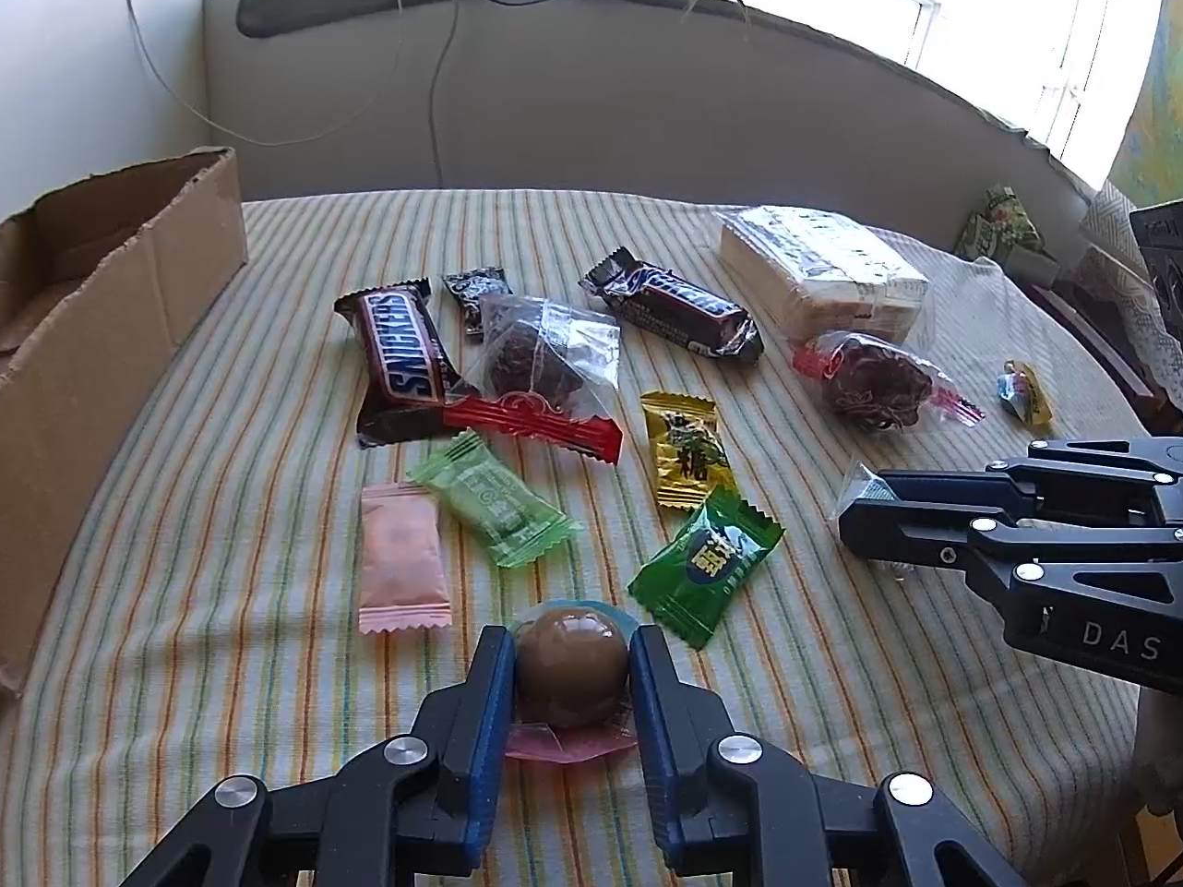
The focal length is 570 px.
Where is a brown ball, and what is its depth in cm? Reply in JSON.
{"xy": [570, 652], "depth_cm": 11.2}
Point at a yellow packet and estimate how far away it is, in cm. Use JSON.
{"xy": [687, 448], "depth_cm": 17.3}
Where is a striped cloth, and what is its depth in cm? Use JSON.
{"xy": [201, 648], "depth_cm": 11.4}
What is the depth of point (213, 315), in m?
0.21
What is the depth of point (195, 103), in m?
0.43
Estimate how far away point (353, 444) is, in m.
0.17
